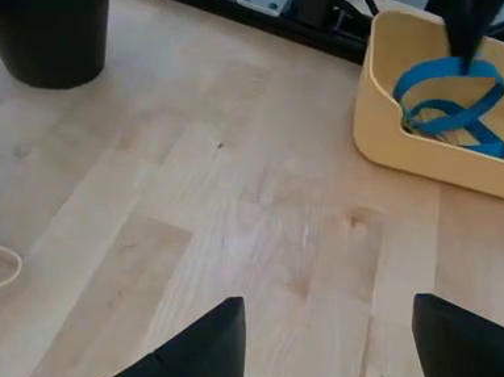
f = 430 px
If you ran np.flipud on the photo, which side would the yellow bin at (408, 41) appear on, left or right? right
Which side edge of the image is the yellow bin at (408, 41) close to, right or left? right
